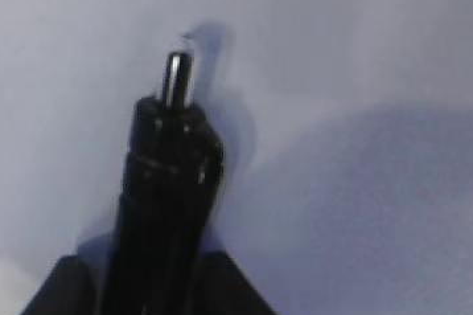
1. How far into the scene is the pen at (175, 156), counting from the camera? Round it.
0.10 m.
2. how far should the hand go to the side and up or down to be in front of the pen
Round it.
Right by 0.01 m and up by 0.03 m.
